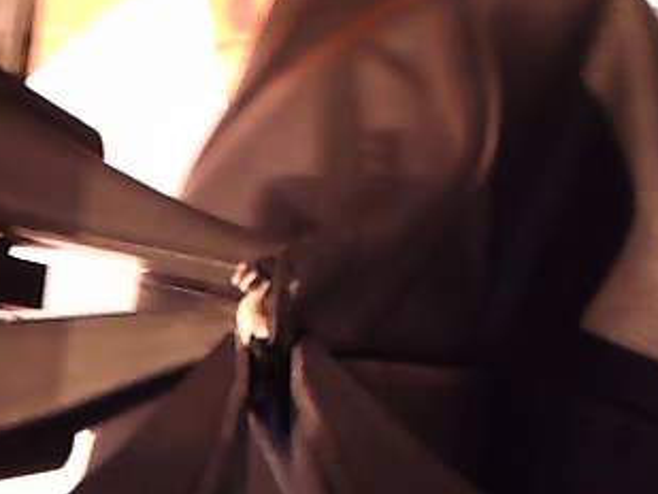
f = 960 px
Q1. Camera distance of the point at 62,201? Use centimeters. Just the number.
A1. 17.6

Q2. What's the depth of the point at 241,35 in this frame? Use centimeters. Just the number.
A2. 37.8

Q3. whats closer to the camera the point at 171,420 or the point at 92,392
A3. point at 171,420

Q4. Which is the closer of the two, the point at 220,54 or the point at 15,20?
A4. point at 15,20

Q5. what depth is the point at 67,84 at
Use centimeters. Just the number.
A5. 44.8

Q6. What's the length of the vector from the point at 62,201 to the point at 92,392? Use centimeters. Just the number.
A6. 3.5

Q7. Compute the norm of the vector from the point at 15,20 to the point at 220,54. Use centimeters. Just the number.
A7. 18.6

